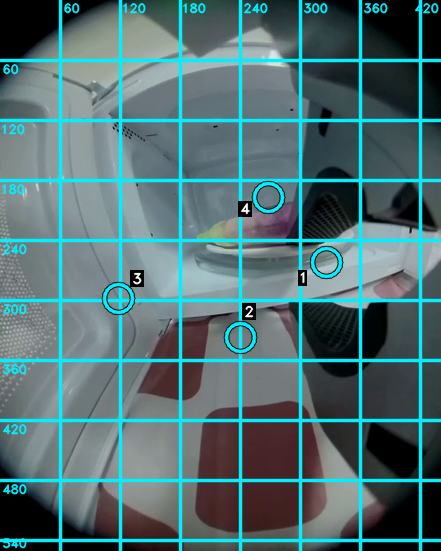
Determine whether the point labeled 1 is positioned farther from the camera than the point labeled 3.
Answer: Yes.
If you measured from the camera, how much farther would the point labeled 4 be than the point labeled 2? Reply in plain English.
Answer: Depth-wise, the point labeled 4 exceeds the point labeled 2 by 17.5 cm.
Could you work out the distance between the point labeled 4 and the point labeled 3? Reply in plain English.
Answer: The distance separating the point labeled 4 and the point labeled 3 is roughly 34.9 cm.
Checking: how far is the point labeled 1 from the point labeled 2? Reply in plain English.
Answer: The distance separating the point labeled 1 and the point labeled 2 is roughly 11.0 cm.
